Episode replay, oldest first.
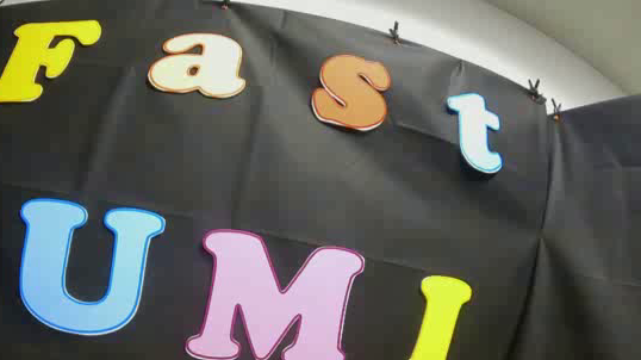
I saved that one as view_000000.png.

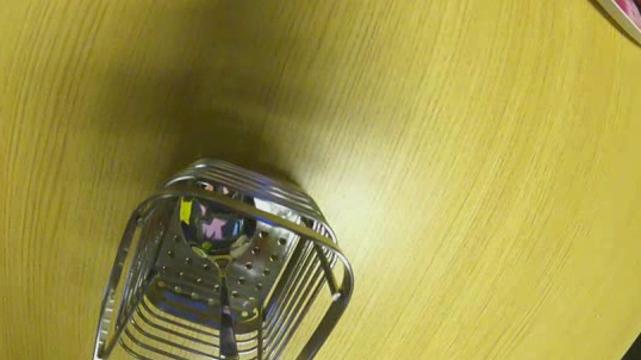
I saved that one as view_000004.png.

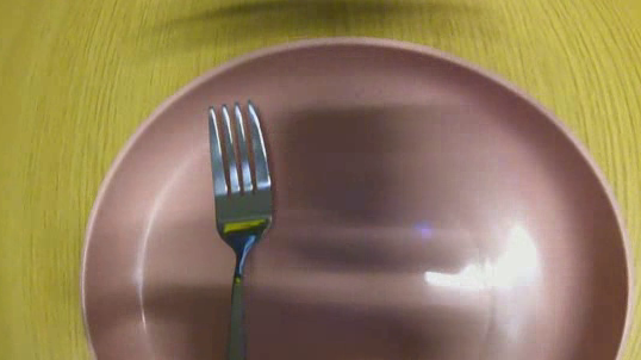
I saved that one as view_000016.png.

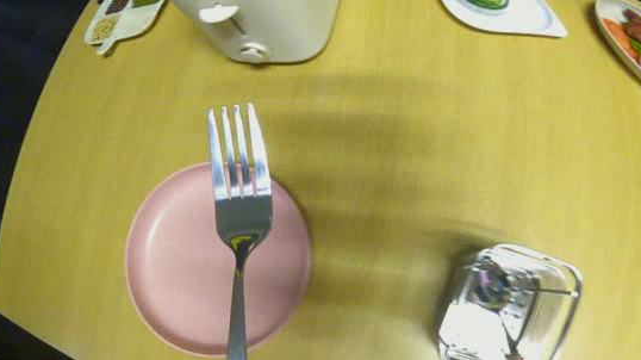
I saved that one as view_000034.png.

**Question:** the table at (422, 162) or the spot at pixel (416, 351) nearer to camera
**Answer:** the spot at pixel (416, 351)

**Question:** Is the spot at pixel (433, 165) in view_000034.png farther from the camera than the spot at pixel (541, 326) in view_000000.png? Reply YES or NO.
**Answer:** NO

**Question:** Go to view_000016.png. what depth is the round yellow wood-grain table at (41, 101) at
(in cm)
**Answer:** 20.3 cm

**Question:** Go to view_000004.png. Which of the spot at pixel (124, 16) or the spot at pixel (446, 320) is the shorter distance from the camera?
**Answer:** the spot at pixel (124, 16)

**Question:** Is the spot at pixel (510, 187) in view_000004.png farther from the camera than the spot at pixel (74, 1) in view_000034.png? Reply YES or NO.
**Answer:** NO

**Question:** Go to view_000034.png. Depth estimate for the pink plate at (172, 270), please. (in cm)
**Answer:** 37.0 cm

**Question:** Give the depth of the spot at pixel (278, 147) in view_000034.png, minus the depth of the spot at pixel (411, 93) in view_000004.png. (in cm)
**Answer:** 18.8 cm

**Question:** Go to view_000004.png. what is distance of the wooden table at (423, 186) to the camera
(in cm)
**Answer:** 21.8 cm

